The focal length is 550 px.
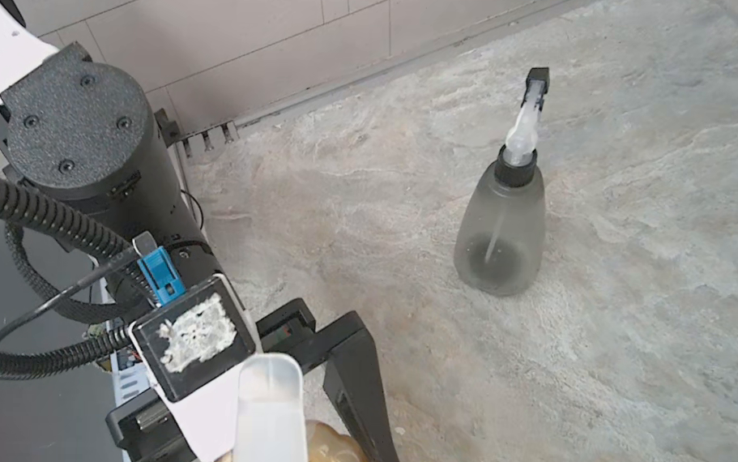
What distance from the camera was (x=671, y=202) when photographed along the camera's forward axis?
0.653 metres

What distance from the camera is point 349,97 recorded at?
0.761 metres

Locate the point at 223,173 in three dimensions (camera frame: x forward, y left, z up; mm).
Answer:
(696, 195, 70)

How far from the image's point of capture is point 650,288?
60.0cm

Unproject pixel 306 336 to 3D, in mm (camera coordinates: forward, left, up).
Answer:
(248, 31, -46)

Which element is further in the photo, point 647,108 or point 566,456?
point 647,108

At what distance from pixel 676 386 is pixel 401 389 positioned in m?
0.244

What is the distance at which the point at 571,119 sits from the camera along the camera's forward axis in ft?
2.363

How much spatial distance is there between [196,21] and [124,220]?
21.57 inches

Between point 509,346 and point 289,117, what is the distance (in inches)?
15.54

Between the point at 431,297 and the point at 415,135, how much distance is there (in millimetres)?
214

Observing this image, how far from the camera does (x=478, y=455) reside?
516 mm

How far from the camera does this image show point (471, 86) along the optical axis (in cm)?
75.7

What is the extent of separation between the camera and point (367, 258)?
62.8 cm

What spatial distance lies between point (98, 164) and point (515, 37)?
0.705 metres

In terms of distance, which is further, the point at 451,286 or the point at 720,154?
the point at 720,154

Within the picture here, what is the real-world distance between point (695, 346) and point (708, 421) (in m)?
0.066

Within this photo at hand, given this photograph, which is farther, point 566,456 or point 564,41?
point 564,41

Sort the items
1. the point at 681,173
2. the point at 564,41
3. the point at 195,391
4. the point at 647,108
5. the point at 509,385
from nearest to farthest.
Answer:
1. the point at 195,391
2. the point at 509,385
3. the point at 681,173
4. the point at 647,108
5. the point at 564,41

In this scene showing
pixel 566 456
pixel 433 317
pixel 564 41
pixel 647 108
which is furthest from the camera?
pixel 564 41

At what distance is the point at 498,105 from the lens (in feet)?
2.423

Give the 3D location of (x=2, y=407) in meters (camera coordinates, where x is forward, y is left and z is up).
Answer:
(0.531, 0.407, -0.182)

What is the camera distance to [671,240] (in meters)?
0.630
